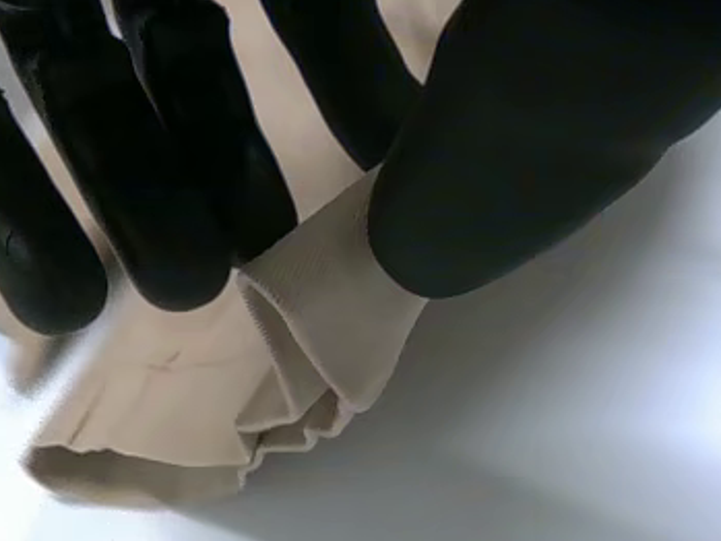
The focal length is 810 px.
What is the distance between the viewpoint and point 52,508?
12.95 inches

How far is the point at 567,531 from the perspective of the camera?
220mm

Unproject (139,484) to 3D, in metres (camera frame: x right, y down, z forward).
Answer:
(-0.086, 0.083, 0.303)

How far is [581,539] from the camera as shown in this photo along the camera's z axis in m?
0.217

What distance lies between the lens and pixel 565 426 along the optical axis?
0.793ft

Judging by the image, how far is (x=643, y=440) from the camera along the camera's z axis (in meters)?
0.229

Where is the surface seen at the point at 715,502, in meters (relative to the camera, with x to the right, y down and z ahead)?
(0.089, 0.059, 0.211)

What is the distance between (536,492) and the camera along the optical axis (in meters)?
0.231

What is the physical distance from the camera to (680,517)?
21.1 cm

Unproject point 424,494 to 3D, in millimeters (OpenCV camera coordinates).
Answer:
(19, 68, 245)

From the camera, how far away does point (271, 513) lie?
0.263m

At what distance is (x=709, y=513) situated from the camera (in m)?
0.209
